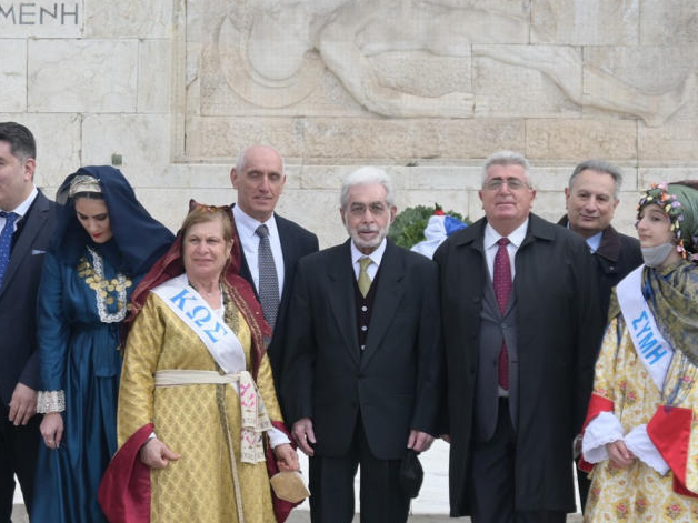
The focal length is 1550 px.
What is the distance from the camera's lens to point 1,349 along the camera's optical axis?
6.04 metres

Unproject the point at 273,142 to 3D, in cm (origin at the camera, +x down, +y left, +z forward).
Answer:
(-94, 59, 1229)

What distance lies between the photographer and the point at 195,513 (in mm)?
5664

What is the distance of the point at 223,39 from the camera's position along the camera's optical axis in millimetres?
12293

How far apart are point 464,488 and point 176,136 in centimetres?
674

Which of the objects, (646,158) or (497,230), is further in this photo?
(646,158)

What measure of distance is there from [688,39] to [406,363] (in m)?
6.94

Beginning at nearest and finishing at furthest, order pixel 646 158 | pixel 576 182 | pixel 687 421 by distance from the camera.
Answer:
pixel 687 421, pixel 576 182, pixel 646 158

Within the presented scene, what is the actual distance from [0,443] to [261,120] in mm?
6451

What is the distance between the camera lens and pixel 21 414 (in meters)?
5.92

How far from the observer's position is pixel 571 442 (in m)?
5.88

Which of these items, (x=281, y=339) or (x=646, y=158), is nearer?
(x=281, y=339)

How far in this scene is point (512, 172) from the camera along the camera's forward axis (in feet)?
19.7

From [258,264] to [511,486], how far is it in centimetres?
141

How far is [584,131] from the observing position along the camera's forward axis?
12107 millimetres

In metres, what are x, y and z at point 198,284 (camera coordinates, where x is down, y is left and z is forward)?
(0.09, 0.57, 5.90)

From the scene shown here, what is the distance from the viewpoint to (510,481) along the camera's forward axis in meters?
5.87

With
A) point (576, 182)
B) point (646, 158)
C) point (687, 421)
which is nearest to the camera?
point (687, 421)

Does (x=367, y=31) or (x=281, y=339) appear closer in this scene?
(x=281, y=339)

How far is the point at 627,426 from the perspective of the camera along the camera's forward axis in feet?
18.5

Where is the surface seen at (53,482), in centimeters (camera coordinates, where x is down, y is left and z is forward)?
(84, 112, 586)

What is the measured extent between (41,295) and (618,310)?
2.17 metres

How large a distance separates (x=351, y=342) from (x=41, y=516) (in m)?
1.35
